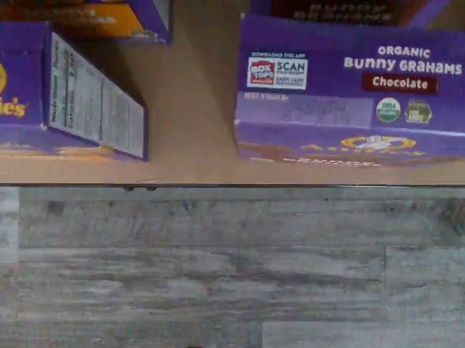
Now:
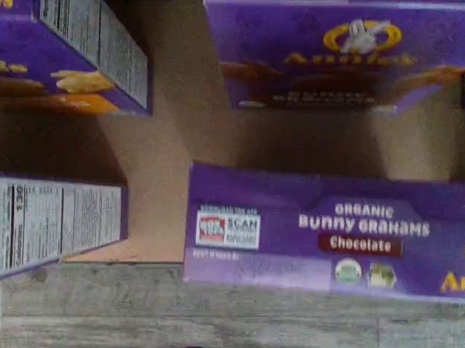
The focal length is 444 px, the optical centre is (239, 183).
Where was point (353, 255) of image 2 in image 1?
[393, 93]
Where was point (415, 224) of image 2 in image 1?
[449, 64]
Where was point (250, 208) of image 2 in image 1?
[299, 53]
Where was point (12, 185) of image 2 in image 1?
[67, 49]
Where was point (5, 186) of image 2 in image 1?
[62, 46]
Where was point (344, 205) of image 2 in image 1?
[386, 47]
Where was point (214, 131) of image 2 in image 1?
[231, 57]
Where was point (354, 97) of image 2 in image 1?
[372, 13]
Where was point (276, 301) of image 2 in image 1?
[287, 231]
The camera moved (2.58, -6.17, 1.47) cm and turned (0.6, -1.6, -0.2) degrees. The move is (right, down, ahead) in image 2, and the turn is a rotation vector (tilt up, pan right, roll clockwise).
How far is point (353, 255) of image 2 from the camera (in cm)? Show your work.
Match in image 1: (393, 93)
Lens distortion: small
Corrected for the turn = (393, 93) rotated by (-0.6, 1.6, 0.2) degrees = (407, 98)
Shift in y = 98 - 255 = -157 px
Pixels from centre = 98 - 183 = -85 px
Depth = (focal length * move down - pixels from centre * move ahead) / shift = (444 * (-6.17) - (-85) * 1.47) / (-157) = (-2739.48 - (-124.95)) / (-157) = -2614.53 / (-157) = 16.7 cm
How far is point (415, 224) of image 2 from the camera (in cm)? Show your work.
Match in image 1: (449, 64)
Lens distortion: small
Corrected for the turn = (449, 64) rotated by (-0.6, 1.6, 0.2) degrees = (464, 68)
Shift in y = 68 - 224 = -156 px
Pixels from centre = 68 - 183 = -115 px
Depth = (focal length * move down - pixels from centre * move ahead) / shift = (444 * (-6.17) - (-115) * 1.47) / (-156) = (-2739.48 - (-169.05)) / (-156) = -2570.43 / (-156) = 16.5 cm
